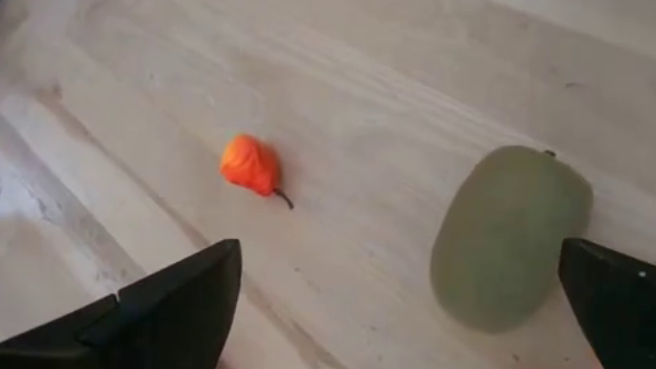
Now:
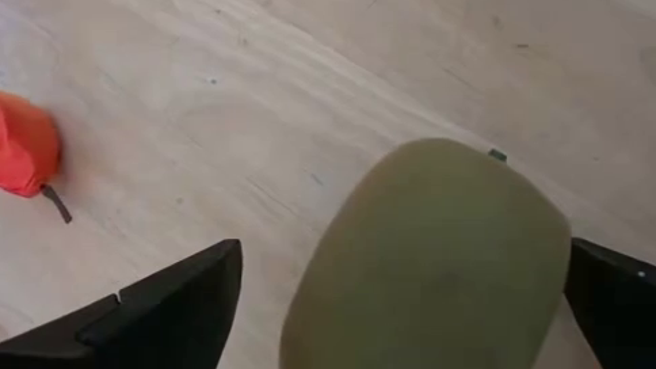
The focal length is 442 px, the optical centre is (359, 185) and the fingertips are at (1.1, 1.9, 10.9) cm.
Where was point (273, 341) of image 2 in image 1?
[421, 279]
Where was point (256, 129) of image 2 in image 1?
[401, 147]
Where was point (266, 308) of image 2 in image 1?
[416, 260]
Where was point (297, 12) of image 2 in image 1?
[425, 75]
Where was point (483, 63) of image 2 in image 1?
[545, 97]
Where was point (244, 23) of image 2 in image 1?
[391, 84]
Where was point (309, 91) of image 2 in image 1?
[433, 122]
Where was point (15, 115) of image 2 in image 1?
[259, 148]
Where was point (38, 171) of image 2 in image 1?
[272, 180]
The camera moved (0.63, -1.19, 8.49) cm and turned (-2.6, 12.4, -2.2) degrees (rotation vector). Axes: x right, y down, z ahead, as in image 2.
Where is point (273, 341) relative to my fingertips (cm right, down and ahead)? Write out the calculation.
In image 1: (421, 279)
Lens distortion: small
Without the rotation = (421, 279) rotated by (2.6, -12.4, 2.2) degrees = (322, 258)
Disparity in y = 258 - 341 = -83 px
Pixels from centre = 258 - 185 = 73 px
Depth = (focal length * move down - pixels from centre * move ahead) / disparity = (442 * (-1.19) - 73 * 8.49) / (-83) = (-525.98 - 619.77) / (-83) = -1145.75 / (-83) = 13.8 cm
Right of the camera = (x - centre x) * depth / focal length = (273 - 359) * 13.8 / 442 = -2.7 cm
Down from the camera = (y - centre y) * depth / focal length = (341 - 185) * 13.8 / 442 = 4.9 cm
Offset = (right, down, depth) - fingertips = (-2.7, 4.9, 13.8) - (1.1, 1.9, 10.9) = (-3.8, 3.0, 2.9) cm
Between the fingers? no
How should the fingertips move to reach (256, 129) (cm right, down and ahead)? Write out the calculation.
In image 1: (401, 147)
Lens distortion: small
Without the rotation = (401, 147) rotated by (2.6, -12.4, 2.2) degrees = (307, 126)
Disparity in x = 307 - 256 = 51 px
Pixels from centre = 307 - 359 = -52 px
Depth = (focal length * move right - pixels from centre * move ahead) / disparity = (442 * 0.63 - (-52) * 8.49) / 51 = (278.46 - (-441.48)) / 51 = 719.94 / 51 = 14.1 cm
Right of the camera = (x - centre x) * depth / focal length = (256 - 359) * 14.1 / 442 = -3.3 cm
Down from the camera = (y - centre y) * depth / focal length = (129 - 185) * 14.1 / 442 = -1.8 cm
Offset = (right, down, depth) - fingertips = (-3.3, -1.8, 14.1) - (1.1, 1.9, 10.9) = (-4.4, -3.7, 3.2) cm
Between the fingers? no
